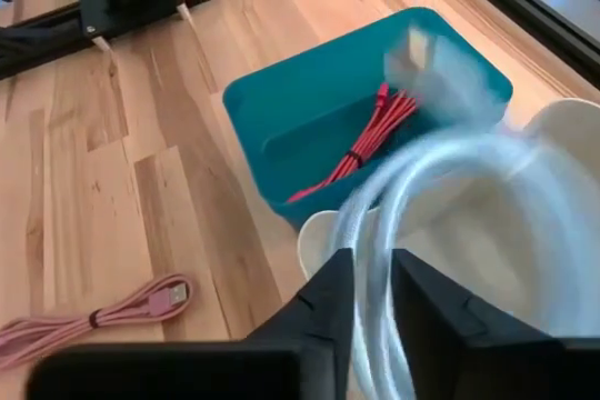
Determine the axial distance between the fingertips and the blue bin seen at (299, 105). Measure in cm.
22.5

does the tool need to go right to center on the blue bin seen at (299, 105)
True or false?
False

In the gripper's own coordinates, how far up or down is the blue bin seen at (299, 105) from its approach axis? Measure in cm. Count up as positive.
2.4

